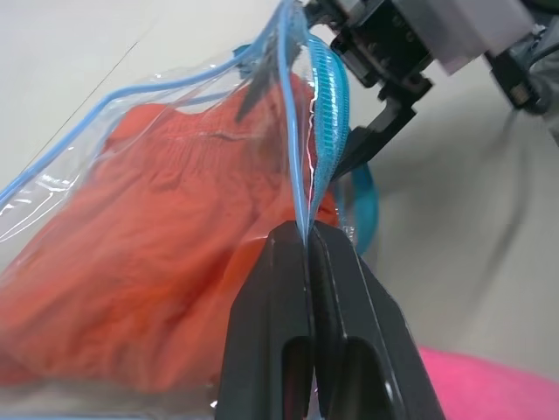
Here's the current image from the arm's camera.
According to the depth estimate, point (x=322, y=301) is 67 millimetres from the camera.
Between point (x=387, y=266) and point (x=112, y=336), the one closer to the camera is point (x=112, y=336).
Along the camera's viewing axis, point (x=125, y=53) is 421 millimetres out.
